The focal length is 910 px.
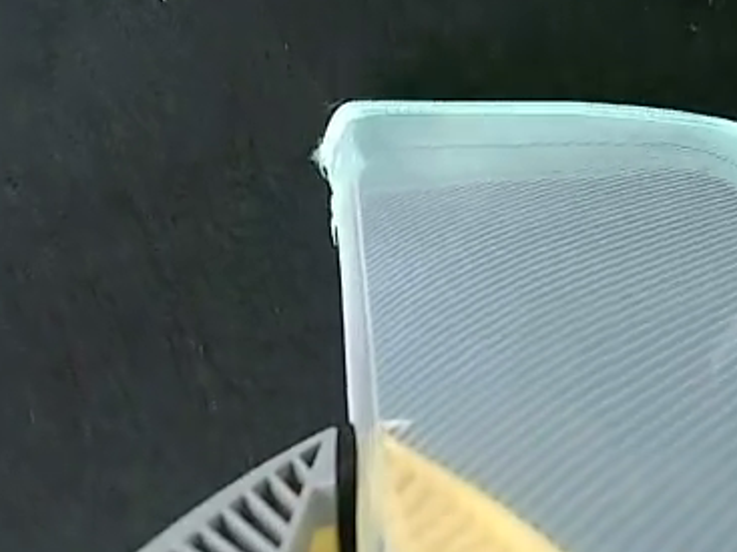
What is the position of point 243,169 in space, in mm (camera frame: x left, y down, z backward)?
(40, -34, -296)

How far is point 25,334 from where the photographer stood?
12.01 inches

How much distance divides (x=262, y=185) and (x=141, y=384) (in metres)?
0.075

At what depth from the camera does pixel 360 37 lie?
0.960 feet

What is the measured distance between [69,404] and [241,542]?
0.212 m

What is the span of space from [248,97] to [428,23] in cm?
6.2

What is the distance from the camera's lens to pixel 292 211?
0.293 m

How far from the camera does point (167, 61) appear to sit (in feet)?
0.993

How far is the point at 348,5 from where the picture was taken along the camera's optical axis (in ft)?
0.965

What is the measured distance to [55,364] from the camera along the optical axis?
30.3 centimetres

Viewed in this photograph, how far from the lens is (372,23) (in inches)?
11.51

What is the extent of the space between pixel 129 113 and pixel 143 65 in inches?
0.64

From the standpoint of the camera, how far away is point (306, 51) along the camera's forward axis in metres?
0.295

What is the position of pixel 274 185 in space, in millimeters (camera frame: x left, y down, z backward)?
(30, -29, -294)

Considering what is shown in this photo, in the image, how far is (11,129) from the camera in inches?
12.22

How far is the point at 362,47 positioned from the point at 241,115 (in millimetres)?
44

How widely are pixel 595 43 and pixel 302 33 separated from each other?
0.092 meters

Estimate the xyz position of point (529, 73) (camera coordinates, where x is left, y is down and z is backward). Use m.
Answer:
(-0.050, -0.062, -0.283)
